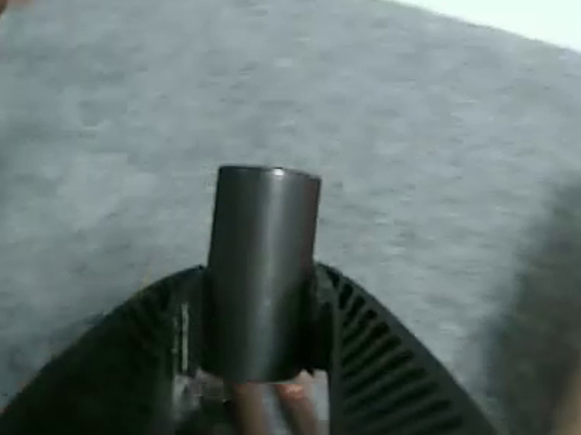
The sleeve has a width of 19 mm.
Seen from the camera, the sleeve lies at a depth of 122 mm.
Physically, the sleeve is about 38 mm in length.
